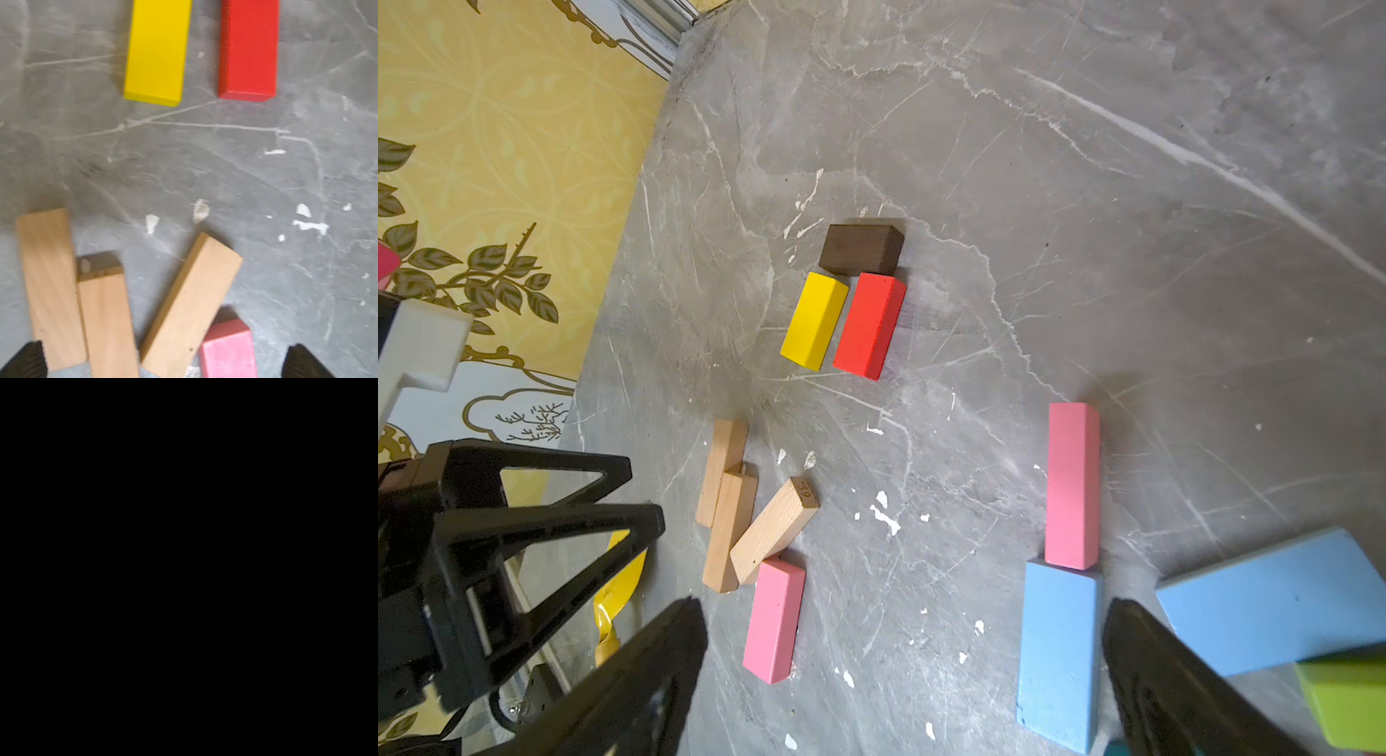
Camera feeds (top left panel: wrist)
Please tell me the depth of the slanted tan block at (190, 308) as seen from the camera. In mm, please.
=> The slanted tan block at (190, 308) has a depth from the camera of 172 millimetres.
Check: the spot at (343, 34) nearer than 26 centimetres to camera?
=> yes
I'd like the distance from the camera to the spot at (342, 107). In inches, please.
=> The z-distance from the camera to the spot at (342, 107) is 8.1 inches.
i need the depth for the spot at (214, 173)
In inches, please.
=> In camera coordinates, the spot at (214, 173) has a depth of 7.3 inches.
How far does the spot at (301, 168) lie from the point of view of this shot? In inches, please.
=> The distance between the lens and the spot at (301, 168) is 7.9 inches.
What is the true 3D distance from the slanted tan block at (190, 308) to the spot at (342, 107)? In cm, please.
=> The spot at (342, 107) lies at a distance from the slanted tan block at (190, 308) of about 14.9 centimetres.
